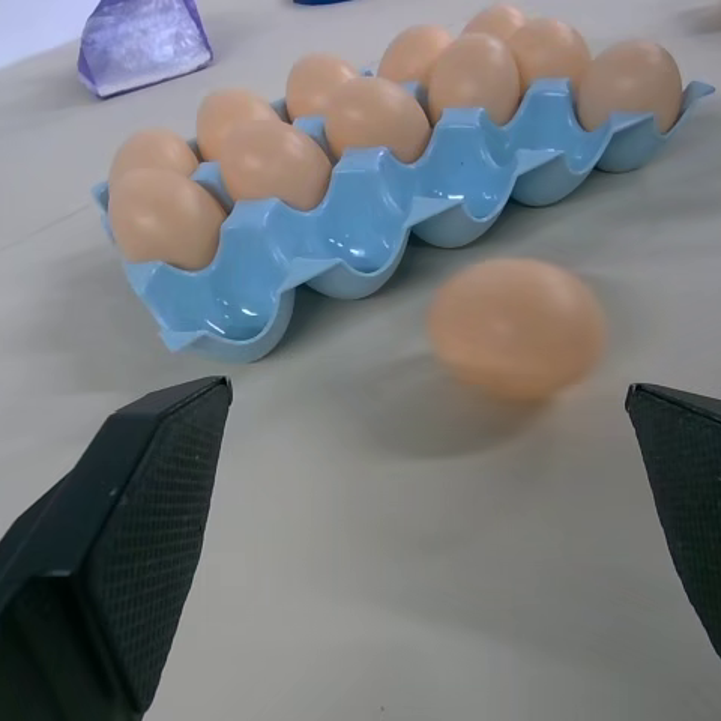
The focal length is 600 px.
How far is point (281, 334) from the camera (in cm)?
21.8
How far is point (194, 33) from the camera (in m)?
0.501
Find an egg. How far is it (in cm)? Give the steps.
Pixel: (164, 218)
Edge pixels: (159, 260), (172, 172)
Span in the image = √((172 − 159)² + (260 − 172)²) = 89 px
Actual span ≈ 3.3 cm
Depth = focal length × actual span / span in the image = 600 × 3.3 / 89 = 22.2 cm
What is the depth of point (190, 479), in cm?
8.2
